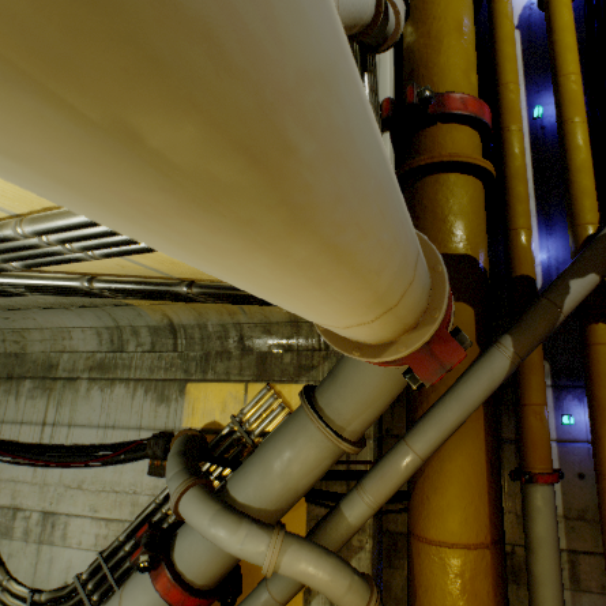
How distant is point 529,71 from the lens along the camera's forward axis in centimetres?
427

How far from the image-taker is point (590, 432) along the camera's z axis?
10.7 feet

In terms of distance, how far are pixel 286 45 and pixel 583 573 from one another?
14.4ft

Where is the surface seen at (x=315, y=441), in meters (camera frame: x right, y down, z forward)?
(0.11, 0.98, 3.16)

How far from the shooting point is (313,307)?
112 cm

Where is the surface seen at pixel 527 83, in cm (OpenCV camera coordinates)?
(238, -232, 425)

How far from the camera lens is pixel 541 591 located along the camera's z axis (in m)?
3.10

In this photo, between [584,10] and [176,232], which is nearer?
[176,232]

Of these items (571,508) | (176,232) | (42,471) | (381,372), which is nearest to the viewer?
(176,232)

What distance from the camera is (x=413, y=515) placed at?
3381 mm

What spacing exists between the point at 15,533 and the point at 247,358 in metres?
2.96

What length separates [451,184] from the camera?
3.64 metres

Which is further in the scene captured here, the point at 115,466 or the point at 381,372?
the point at 115,466

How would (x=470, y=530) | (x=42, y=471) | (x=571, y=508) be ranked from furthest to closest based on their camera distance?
(x=42, y=471) > (x=571, y=508) > (x=470, y=530)

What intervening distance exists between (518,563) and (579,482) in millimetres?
834

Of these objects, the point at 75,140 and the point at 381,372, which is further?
the point at 381,372

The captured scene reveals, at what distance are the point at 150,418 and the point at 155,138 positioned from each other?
14.8ft

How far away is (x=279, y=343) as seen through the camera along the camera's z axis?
13.8 feet

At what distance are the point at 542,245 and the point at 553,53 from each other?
1879 mm

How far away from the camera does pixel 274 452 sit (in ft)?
10.7

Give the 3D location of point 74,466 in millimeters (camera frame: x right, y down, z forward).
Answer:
(-2224, 1602, 4711)

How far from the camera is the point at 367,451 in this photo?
3718 millimetres

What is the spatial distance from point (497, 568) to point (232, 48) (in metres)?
3.77
